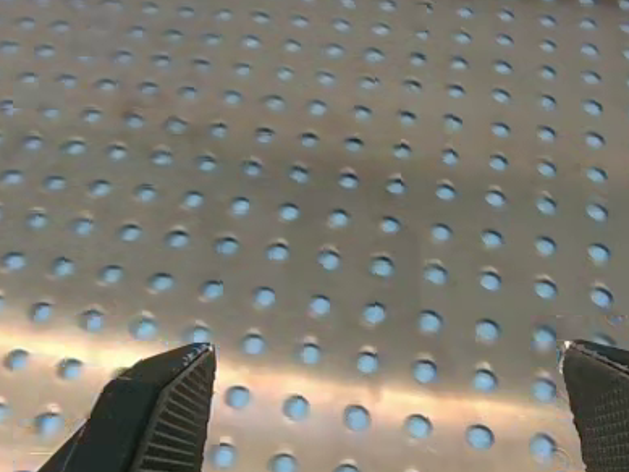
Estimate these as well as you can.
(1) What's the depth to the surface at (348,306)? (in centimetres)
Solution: 21 centimetres
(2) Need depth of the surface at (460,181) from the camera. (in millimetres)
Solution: 244 millimetres
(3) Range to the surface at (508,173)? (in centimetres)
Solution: 25 centimetres
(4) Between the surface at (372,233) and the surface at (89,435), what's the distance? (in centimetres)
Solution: 17 centimetres
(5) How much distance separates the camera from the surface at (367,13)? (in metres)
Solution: 0.30 metres
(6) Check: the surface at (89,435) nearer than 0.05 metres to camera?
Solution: No
